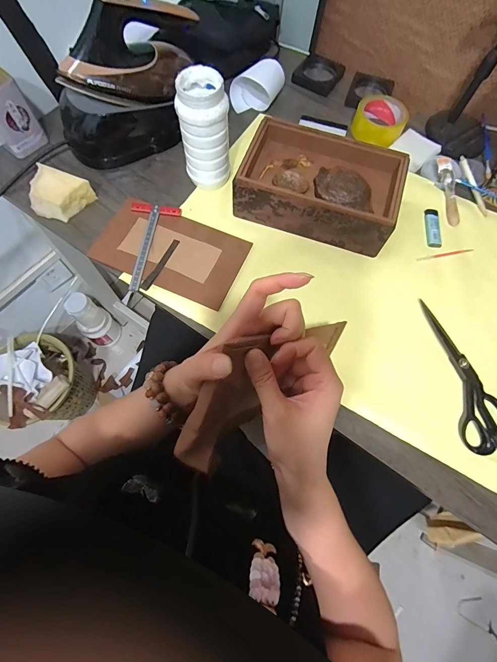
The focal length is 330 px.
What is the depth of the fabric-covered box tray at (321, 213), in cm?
56.2
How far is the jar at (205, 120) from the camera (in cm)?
53.4
